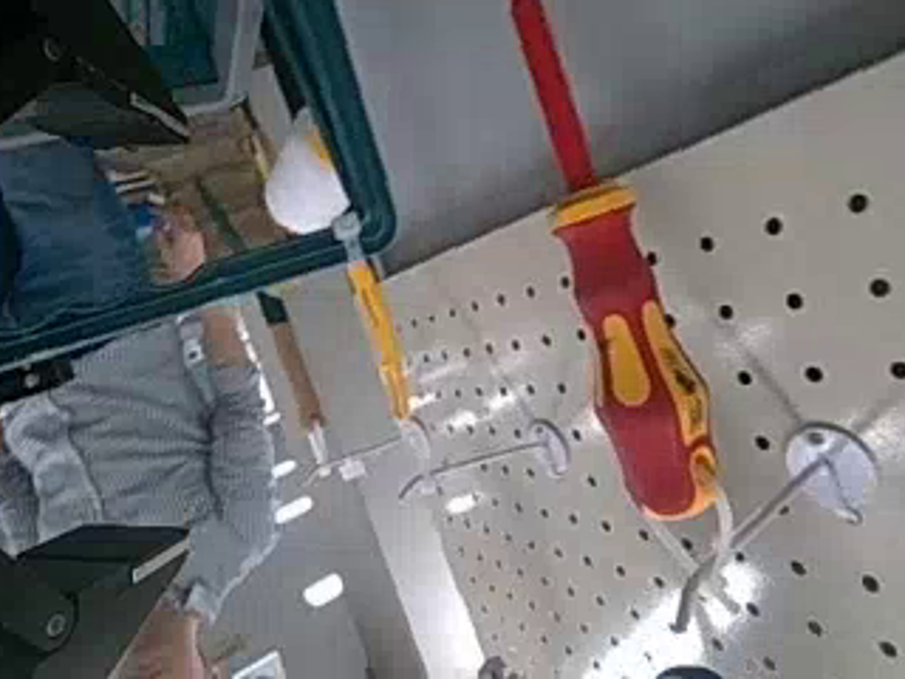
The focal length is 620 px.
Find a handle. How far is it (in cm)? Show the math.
Pixel: (651, 389)
Endpoints: (575, 199), (695, 513)
Apparent size = sqrt((695 - 575)**2 + (513 - 199)**2) = 336 px
True size ~ 9.5 cm
Distance from the camera = focal length * true size / apparent size = 620 * 9.5 / 336 = 17.5 cm
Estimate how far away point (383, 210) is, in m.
0.198
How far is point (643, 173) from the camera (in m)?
0.264
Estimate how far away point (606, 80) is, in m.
0.295
